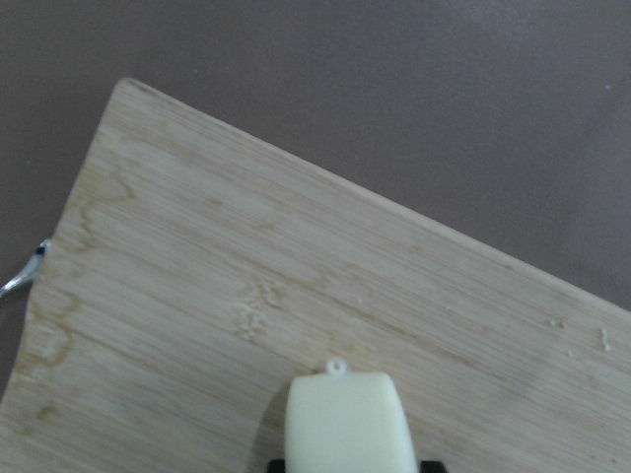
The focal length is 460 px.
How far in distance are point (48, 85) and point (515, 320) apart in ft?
0.606

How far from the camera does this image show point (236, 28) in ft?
0.536

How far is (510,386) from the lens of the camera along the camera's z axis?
0.156 meters

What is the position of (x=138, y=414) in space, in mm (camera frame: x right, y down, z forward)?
(-61, 62, 157)

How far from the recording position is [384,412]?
0.134 metres

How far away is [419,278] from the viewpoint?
15.3 cm

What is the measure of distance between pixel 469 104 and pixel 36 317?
0.168m

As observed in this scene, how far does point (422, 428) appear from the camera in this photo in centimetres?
15.7

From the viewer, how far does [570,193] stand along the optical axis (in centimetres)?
16.7

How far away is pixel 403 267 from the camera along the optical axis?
0.153 m

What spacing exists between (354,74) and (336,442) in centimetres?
12.2

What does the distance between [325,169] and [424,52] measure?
0.055 m

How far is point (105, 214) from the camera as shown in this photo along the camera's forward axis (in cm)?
15.1

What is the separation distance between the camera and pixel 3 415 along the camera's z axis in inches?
6.20

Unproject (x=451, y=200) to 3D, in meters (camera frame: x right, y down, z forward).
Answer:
(0.049, -0.013, 0.167)

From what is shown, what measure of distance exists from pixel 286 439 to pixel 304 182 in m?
0.079

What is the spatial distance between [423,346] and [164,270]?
9.1cm

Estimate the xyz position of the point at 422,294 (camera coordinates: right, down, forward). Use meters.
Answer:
(0.036, 0.020, 0.154)
